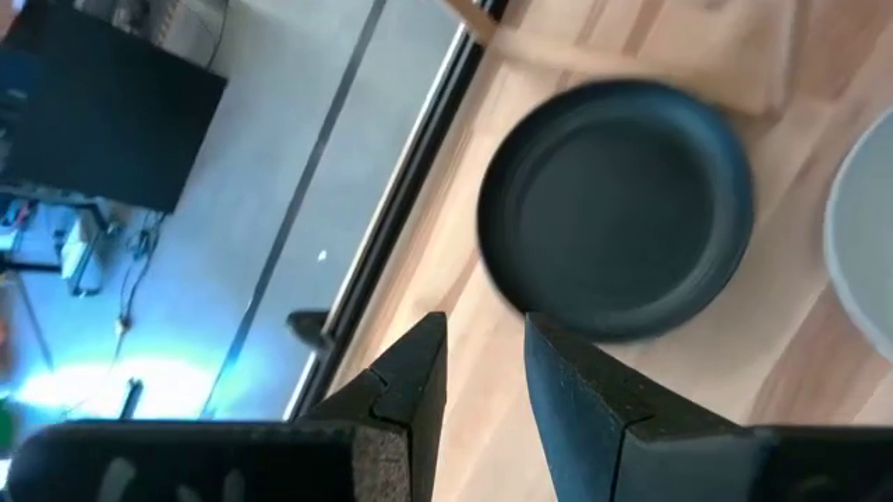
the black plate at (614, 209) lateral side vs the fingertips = Right
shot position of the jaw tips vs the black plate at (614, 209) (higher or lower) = Lower
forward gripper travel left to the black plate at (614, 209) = 0.23 m
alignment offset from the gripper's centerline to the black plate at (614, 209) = 0.11 m to the right and 0.03 m down
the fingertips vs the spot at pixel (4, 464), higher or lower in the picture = Higher
